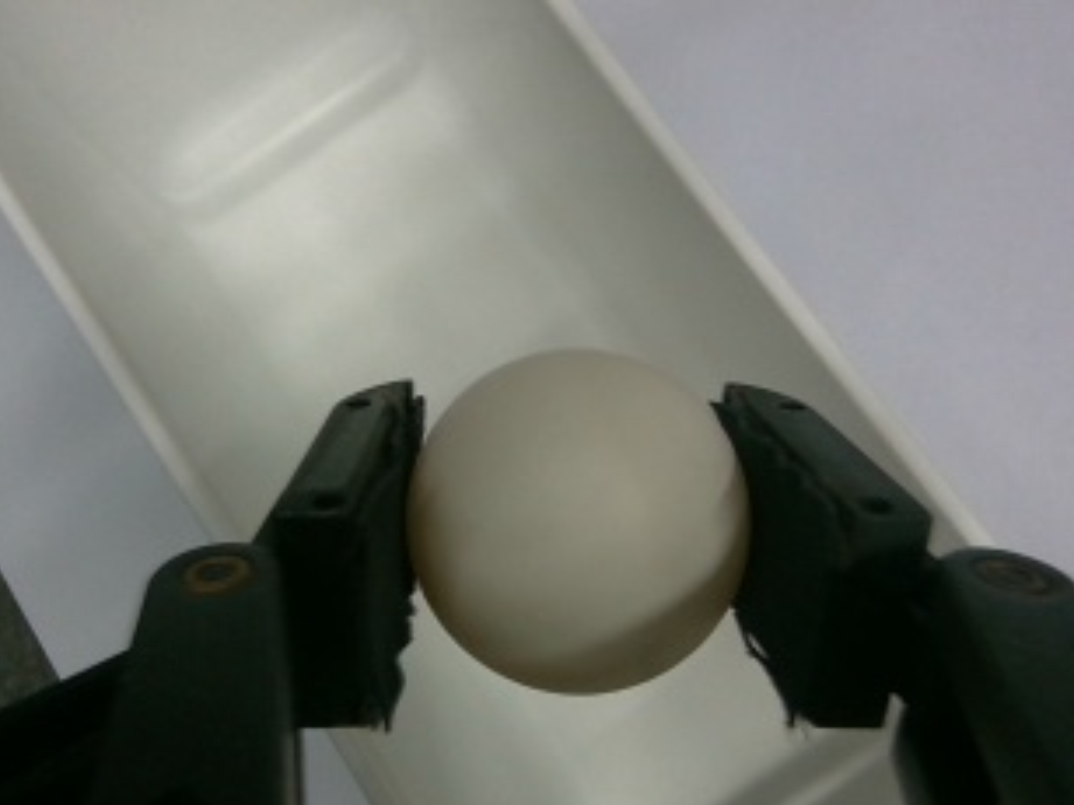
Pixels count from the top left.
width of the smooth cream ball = 3.9 cm
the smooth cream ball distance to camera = 8.4 cm
